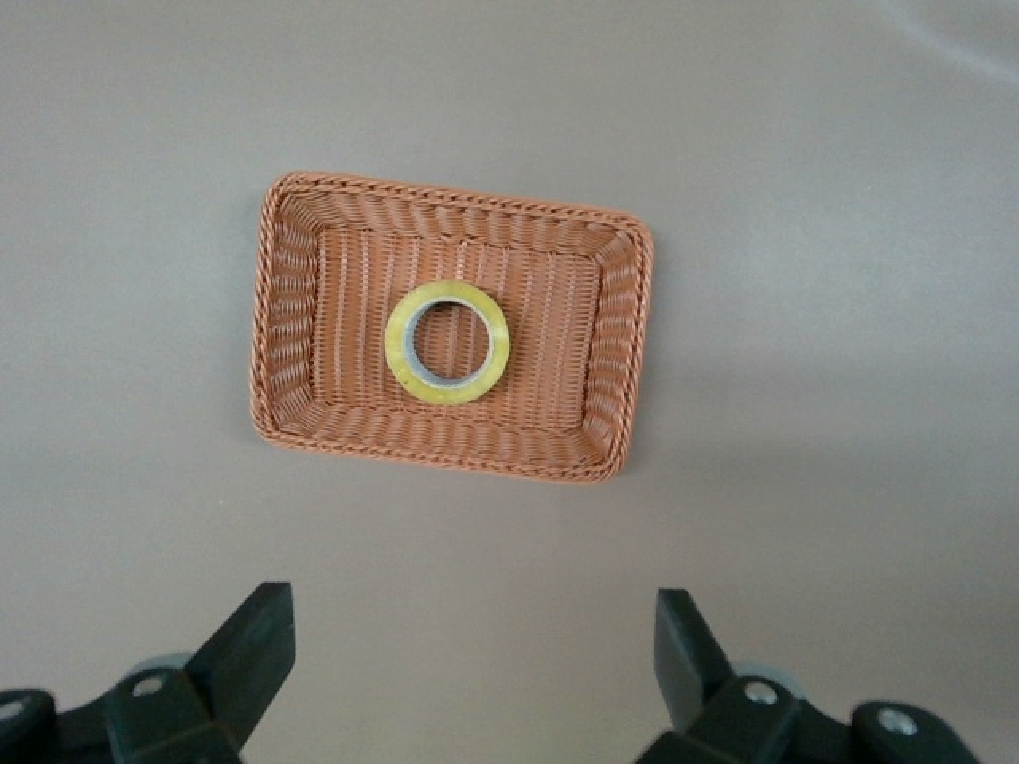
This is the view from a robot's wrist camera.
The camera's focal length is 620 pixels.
> How wide is the tape from the gripper's point of view?
11.2 cm
> How wide is the brown basket from the gripper's point of view?
24.4 cm
> What is the real-world size of the brown basket at its longest?
34.3 cm
> Please tell me the depth of the brown basket as seen from the camera.
59.3 cm
> The tape — depth?
56.1 cm
> I want to know how far the brown basket located at column 347, row 242 is from the tape located at column 433, row 389.
16.9 cm
